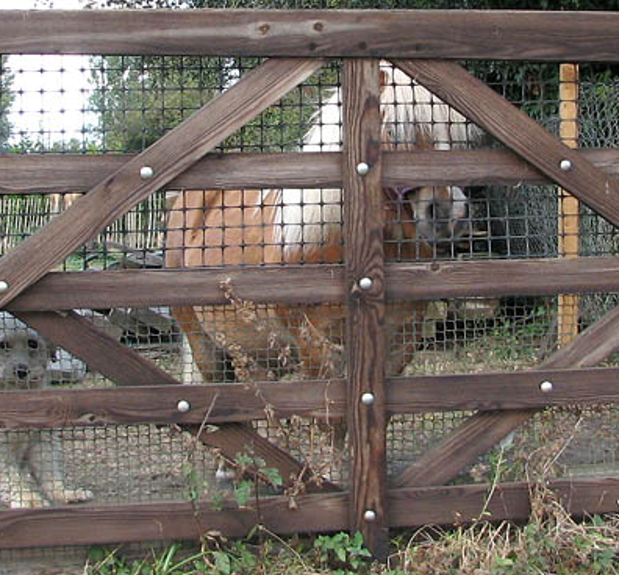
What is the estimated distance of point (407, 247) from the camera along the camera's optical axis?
4250 millimetres

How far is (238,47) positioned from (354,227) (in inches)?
30.6

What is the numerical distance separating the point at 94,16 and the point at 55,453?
1.90m

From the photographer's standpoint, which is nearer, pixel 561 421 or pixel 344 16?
pixel 344 16

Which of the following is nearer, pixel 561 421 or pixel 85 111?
pixel 85 111

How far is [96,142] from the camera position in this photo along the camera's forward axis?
3.64 m

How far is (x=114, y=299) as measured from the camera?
3.25m

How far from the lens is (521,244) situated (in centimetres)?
616

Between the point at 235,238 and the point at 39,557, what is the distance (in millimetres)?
2040

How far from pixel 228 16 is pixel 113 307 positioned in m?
1.12

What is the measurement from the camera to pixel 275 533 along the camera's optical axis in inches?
137

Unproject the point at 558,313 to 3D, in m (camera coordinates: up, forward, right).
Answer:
(-0.13, 4.81, 1.27)

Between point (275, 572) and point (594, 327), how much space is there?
1.54 m

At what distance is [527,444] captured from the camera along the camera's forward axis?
4.18 meters

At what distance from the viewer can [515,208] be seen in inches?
217

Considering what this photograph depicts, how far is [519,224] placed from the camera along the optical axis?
591 cm

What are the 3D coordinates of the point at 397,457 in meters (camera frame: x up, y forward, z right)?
(-0.84, 4.67, 0.44)

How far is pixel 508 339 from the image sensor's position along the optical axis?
4383 mm

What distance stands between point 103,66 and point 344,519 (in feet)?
6.30

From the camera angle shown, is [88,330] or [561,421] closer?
[88,330]

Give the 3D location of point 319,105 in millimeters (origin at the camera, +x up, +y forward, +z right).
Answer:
(713, 3581, 40)
